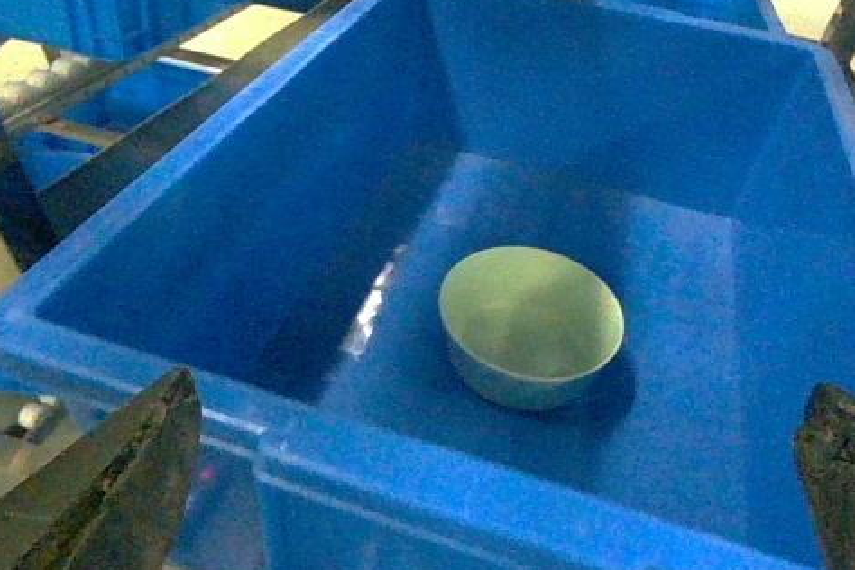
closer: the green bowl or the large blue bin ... large blue bin
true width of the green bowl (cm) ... 12
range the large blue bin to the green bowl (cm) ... 33
